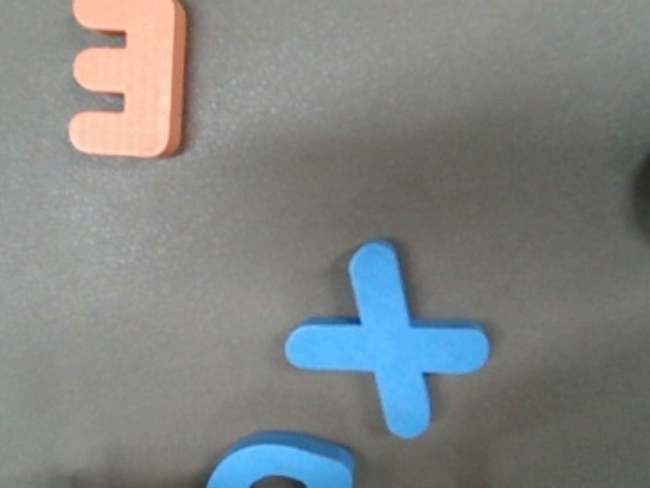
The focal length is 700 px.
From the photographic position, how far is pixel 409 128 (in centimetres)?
13.5

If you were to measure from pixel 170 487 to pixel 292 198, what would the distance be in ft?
0.222

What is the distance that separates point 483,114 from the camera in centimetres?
13.4

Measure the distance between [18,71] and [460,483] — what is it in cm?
12.3

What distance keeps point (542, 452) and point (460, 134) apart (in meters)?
0.065

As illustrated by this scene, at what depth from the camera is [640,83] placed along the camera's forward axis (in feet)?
0.429

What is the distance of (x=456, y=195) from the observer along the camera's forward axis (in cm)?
13.6

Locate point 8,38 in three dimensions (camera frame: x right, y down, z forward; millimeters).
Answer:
(-65, -42, 141)

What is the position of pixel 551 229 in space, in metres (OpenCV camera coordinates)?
(0.043, -0.003, 0.135)

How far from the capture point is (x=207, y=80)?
138mm

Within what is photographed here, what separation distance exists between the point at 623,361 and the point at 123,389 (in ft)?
0.333

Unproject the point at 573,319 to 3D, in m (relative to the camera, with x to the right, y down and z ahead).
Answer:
(0.048, 0.015, 0.136)

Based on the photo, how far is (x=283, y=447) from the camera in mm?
137

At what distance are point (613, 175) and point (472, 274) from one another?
0.031m

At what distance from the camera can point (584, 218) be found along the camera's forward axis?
0.439 feet

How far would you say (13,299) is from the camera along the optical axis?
14.7 centimetres

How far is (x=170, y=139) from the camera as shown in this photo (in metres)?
0.134

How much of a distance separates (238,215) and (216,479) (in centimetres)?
5.4
